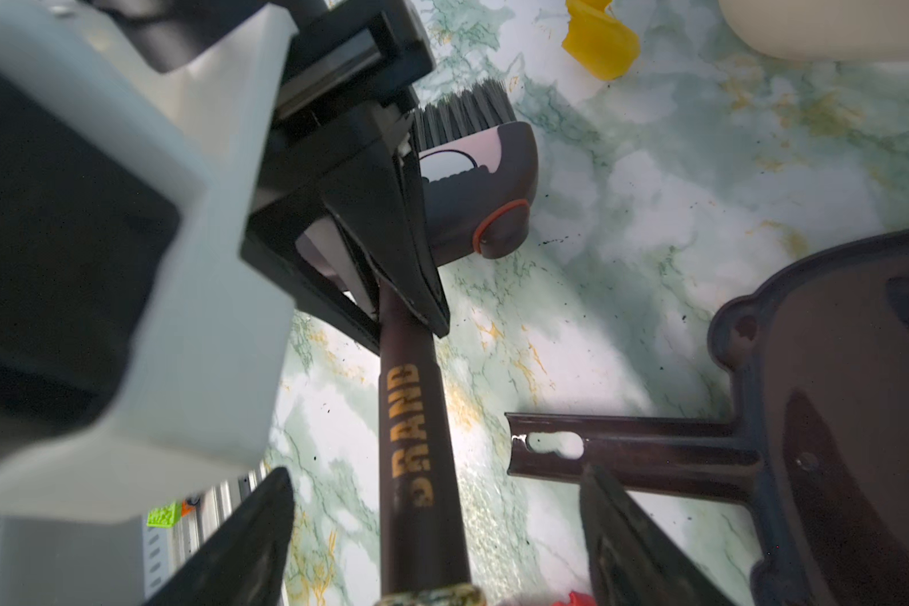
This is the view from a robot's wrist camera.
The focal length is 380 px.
(1) Does the end effector need a leftward or rightward shift to align with the yellow wad near [598, 39]?
(A) left
(B) right
Solution: (B) right
(2) Should the hand be moved left or right to match up with the dustpan near [835, 408]?
(A) left
(B) right
Solution: (B) right
(3) Which way, up or down in the wrist camera picture, should the jaws move so they point straight at the yellow wad near [598, 39]?
(A) up
(B) down
Solution: (A) up
